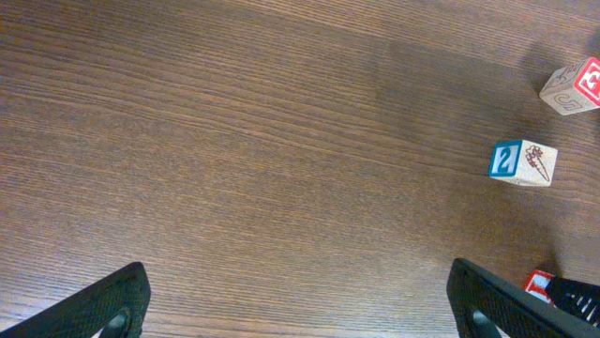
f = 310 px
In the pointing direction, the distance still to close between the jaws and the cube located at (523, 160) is 14.1 cm.
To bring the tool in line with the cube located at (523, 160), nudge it right.
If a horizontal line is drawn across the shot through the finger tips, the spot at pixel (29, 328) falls below it.
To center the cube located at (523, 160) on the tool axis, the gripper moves 17.1 cm right and 2.3 cm down.
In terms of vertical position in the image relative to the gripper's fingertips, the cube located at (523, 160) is further up.
